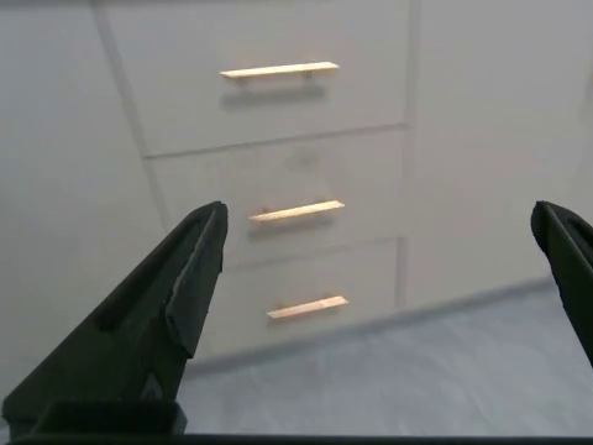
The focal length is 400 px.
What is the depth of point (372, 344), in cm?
90.4
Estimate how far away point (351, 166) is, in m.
0.704
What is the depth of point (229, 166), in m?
0.635
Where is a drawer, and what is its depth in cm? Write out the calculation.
Pixel: (185, 41)
Edge pixels: (126, 77), (404, 77)
Size in the image = 404 - 126 = 278 px
Actual size ~ 39.9 cm
Depth = focal length * actual size / size in the image = 400 * 39.9 / 278 = 57.4 cm
